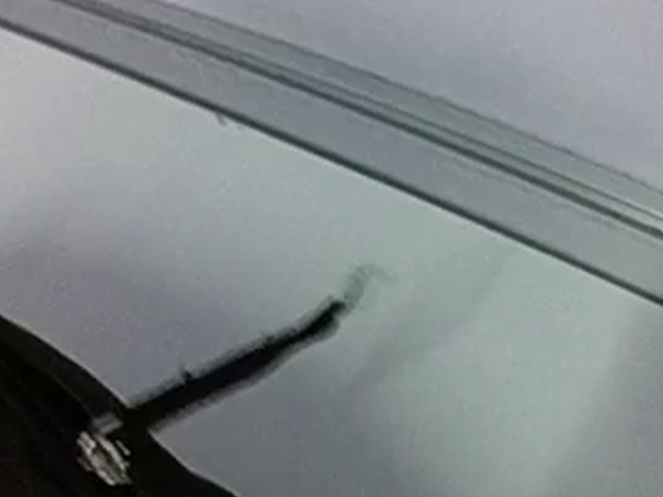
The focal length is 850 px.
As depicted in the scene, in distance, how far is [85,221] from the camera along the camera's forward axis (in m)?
0.319

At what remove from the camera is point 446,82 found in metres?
0.315

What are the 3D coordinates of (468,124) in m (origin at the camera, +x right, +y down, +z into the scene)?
(0.051, -0.047, 0.317)

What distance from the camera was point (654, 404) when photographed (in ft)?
0.768

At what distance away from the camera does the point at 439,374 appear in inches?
10.04

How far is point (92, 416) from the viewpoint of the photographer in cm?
17.4

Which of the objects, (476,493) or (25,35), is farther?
(25,35)

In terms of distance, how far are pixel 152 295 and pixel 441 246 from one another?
0.101 meters

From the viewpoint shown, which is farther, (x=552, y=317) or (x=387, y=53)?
(x=387, y=53)

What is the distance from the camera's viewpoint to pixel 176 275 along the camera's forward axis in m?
0.296

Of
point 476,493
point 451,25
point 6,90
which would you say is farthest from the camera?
point 6,90

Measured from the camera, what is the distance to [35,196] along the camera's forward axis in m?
0.333

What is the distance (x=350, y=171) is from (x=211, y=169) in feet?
0.176

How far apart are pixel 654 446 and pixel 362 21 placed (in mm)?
188

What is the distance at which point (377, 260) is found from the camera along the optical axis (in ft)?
0.922

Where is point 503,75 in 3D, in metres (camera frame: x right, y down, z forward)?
(0.059, -0.062, 0.293)

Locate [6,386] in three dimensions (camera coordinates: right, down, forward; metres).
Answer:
(-0.076, 0.030, 0.186)

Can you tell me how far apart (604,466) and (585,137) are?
0.120 meters

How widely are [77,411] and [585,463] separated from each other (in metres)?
0.141

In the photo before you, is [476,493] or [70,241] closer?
[476,493]

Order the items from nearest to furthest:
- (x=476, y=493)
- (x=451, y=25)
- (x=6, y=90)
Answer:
(x=476, y=493), (x=451, y=25), (x=6, y=90)

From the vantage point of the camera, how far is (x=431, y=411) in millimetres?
249

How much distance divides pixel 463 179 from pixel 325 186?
4.9 centimetres
